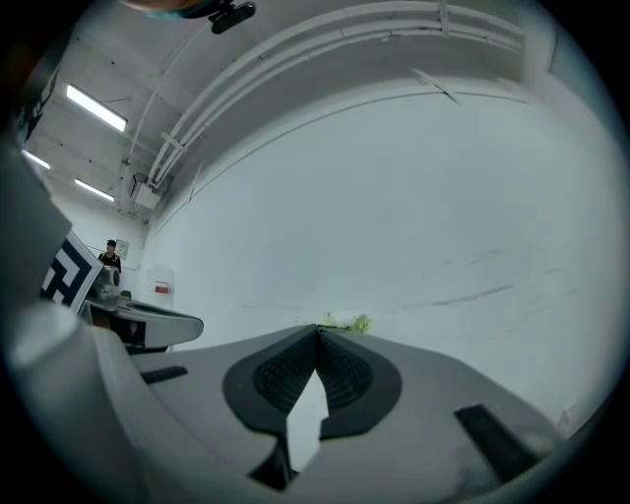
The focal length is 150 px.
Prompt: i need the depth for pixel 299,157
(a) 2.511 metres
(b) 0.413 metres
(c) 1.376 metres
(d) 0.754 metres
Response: d

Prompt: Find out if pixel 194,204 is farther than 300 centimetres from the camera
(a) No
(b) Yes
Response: a

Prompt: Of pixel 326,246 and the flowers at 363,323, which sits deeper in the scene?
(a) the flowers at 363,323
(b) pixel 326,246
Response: b

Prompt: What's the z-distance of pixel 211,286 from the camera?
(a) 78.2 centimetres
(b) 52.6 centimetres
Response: a

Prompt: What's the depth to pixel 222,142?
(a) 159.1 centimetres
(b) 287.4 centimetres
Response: a

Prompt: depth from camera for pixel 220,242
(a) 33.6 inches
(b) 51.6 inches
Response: a

